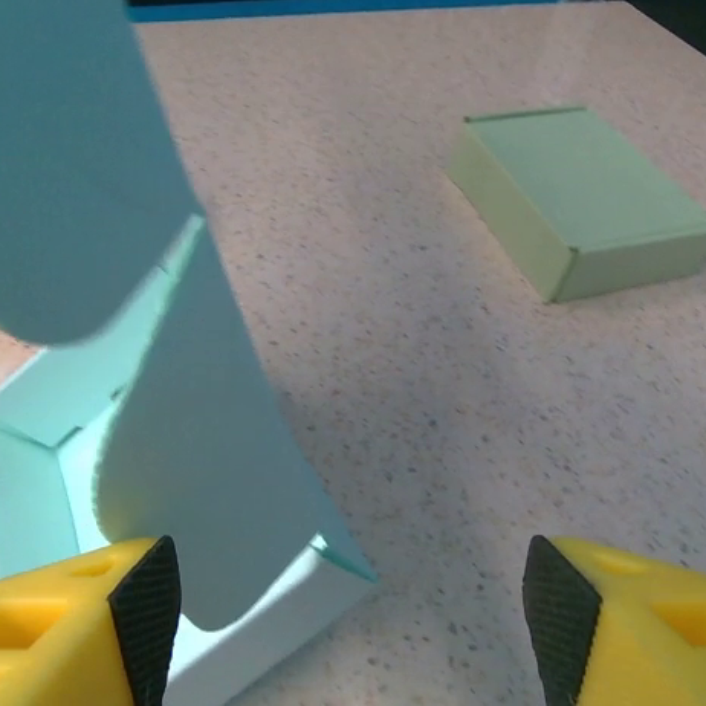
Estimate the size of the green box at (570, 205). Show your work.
Physical size ~ 16.9 cm
Endpoints: (471, 116), (655, 281)
Size in the image = sqrt((655 - 471)**2 + (281 - 116)**2) = 247 px
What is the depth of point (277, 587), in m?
0.158
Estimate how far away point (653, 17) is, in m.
0.682
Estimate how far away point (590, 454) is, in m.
0.294
